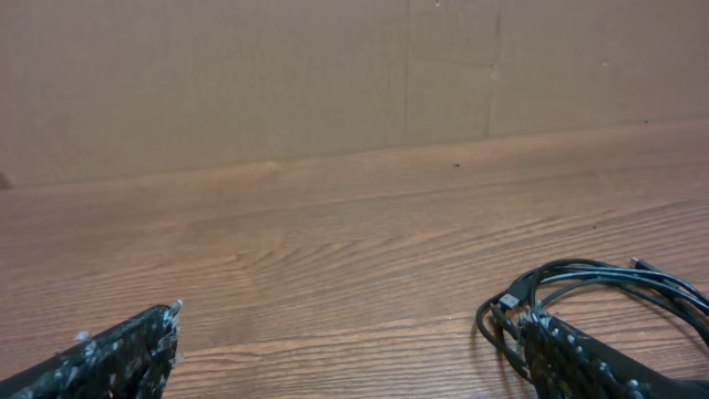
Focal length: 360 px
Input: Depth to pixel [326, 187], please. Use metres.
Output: 0.523 metres
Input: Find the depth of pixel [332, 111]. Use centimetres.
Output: 59.6 centimetres
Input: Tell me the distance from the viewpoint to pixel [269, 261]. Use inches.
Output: 15.2 inches
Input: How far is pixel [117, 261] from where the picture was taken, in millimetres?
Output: 404 millimetres
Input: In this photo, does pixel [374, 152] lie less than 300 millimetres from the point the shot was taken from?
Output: nope
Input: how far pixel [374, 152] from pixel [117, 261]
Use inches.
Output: 15.8 inches
